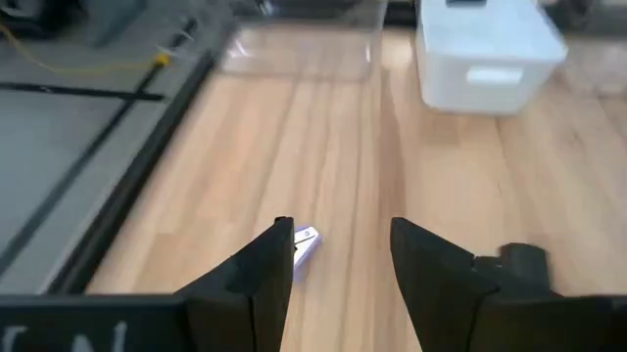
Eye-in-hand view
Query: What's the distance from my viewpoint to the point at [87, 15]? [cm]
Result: Around 241.7 centimetres.
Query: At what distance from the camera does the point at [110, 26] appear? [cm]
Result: Approximately 227.4 centimetres.
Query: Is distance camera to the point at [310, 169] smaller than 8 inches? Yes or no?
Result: No
